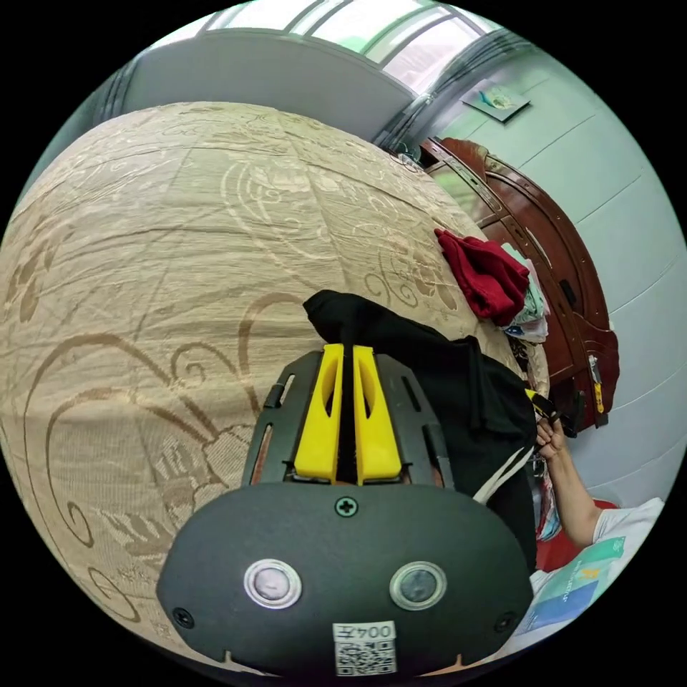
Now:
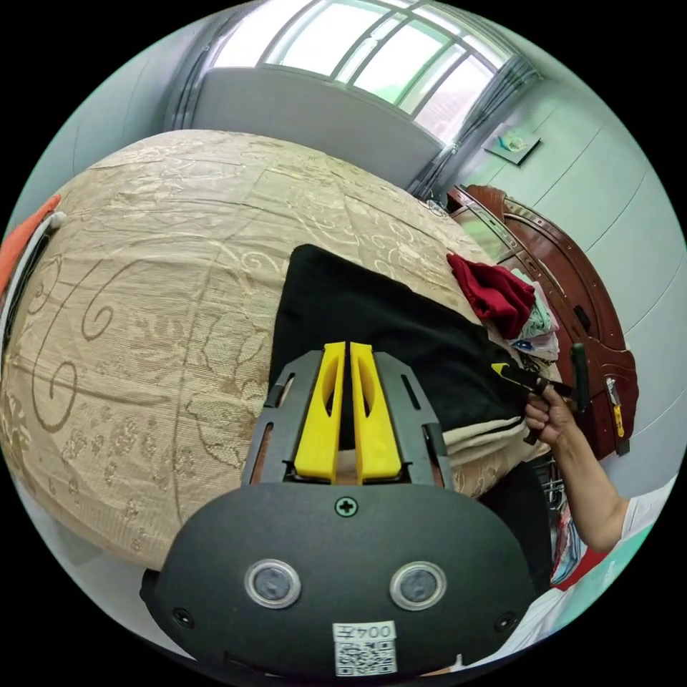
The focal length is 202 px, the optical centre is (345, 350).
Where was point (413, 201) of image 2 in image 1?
[385, 156]
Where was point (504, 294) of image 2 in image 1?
[500, 282]
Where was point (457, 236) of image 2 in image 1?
[436, 196]
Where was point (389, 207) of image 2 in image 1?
[363, 171]
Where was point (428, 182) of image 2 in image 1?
[398, 133]
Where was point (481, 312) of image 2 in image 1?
[479, 308]
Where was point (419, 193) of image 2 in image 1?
[388, 145]
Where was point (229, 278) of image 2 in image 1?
[168, 420]
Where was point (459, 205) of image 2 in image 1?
[435, 160]
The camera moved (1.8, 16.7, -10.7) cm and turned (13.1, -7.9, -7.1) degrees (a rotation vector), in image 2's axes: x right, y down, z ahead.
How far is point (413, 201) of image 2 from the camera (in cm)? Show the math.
In image 1: (385, 156)
Lens distortion: too large to triangulate
Estimated depth ≈ 120.9 cm
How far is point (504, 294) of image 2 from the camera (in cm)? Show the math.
In image 1: (500, 282)
Lens distortion: too large to triangulate
Estimated depth ≈ 59.2 cm
